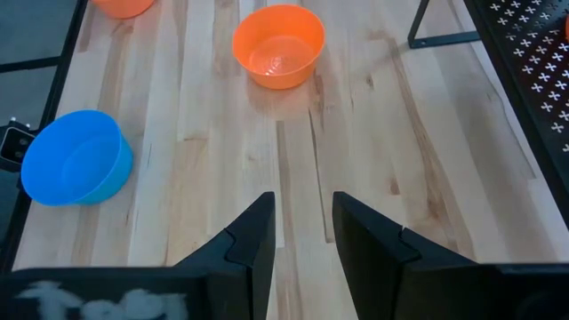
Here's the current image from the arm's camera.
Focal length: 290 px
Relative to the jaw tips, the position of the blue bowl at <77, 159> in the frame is higher.
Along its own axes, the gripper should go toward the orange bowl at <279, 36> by 0.6 inches left and 2.9 inches up.
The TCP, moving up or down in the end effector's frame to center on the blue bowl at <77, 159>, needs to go 3.0 inches down.
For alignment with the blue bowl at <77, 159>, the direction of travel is left.
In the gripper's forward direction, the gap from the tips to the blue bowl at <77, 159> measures 10.0 inches.
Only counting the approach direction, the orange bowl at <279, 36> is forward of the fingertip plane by 13.9 inches.
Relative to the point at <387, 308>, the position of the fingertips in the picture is higher.
